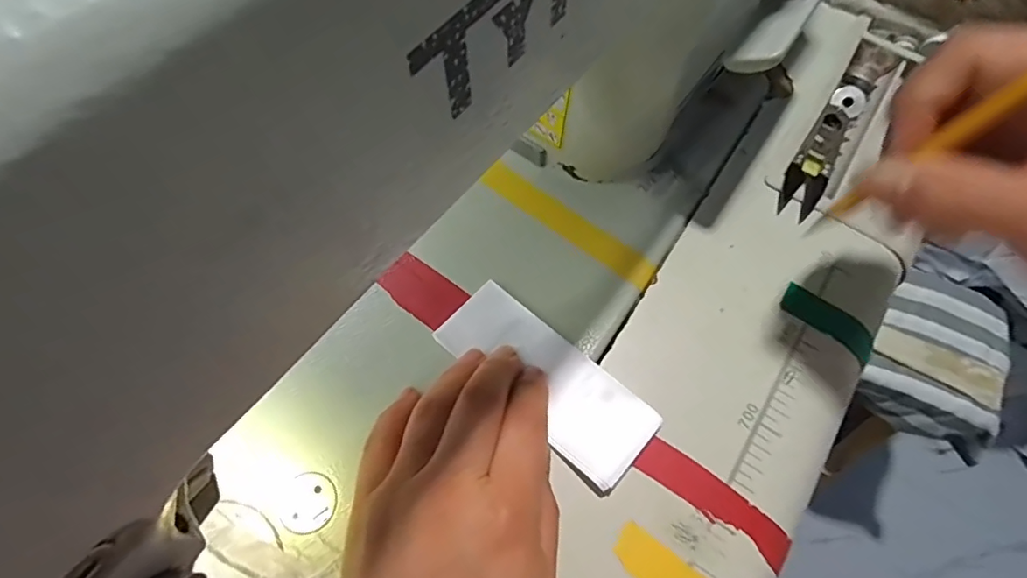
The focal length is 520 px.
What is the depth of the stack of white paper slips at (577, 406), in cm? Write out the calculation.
Edges: (464, 303), (635, 460)
True size ≈ 11.1 cm
Apparent size = √((635 - 464)² + (460 - 303)²) = 232 px
Depth = focal length × true size / apparent size = 520 × 11.1 / 232 = 24.9 cm
